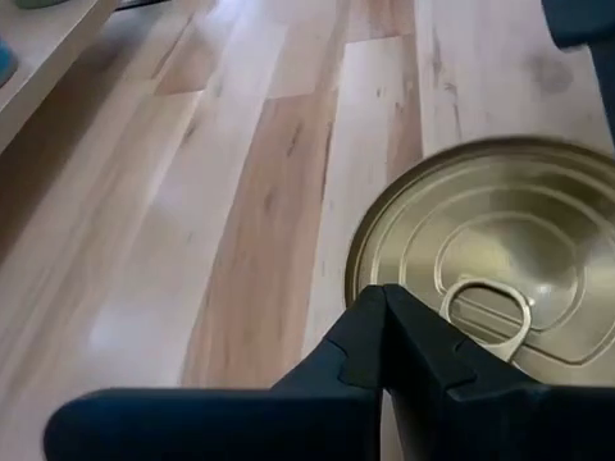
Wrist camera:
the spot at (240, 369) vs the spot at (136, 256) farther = The spot at (136, 256).
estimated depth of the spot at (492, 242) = 12.6 cm.
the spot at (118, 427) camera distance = 3.7 cm.
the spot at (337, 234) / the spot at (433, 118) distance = 6.2 cm.
